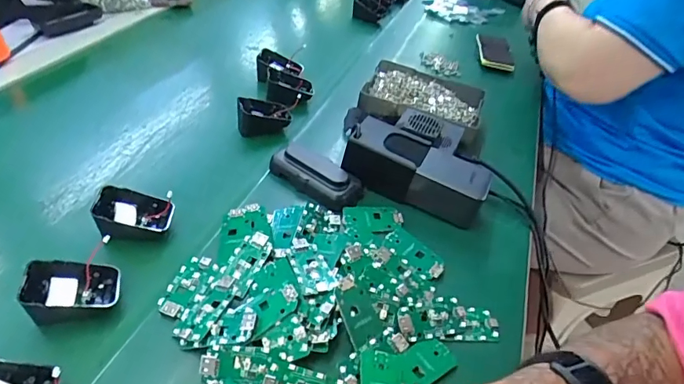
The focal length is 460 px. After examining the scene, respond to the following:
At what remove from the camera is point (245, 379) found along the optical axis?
340mm

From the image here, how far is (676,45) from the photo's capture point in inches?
22.56

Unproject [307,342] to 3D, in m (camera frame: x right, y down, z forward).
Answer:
(-0.027, 0.116, 0.356)

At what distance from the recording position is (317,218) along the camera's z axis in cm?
46.4

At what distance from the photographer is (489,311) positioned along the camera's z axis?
429 millimetres

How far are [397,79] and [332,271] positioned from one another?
37.1 cm

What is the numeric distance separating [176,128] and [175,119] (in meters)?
0.03

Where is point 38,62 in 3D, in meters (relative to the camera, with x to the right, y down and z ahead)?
(-0.487, -0.208, 0.697)

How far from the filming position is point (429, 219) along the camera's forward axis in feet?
1.67

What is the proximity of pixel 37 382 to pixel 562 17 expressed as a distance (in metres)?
0.76

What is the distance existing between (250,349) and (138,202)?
0.20m

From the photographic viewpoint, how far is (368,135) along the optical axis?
505mm

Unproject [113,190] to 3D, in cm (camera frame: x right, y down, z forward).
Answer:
(-22.1, -0.1, 42.9)

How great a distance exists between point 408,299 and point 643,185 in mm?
512

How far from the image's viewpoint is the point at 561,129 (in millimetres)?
761

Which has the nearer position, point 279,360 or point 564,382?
point 564,382

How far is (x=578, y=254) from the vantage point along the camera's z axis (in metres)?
0.77

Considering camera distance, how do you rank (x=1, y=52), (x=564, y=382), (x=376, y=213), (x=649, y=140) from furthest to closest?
(x=649, y=140)
(x=1, y=52)
(x=376, y=213)
(x=564, y=382)

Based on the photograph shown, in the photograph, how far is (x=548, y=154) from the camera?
767 millimetres

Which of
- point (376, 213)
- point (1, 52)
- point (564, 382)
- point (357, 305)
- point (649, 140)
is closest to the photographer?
point (564, 382)

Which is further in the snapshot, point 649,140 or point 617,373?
point 649,140

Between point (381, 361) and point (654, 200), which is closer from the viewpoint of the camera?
point (381, 361)

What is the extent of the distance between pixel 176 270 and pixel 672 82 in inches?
25.53
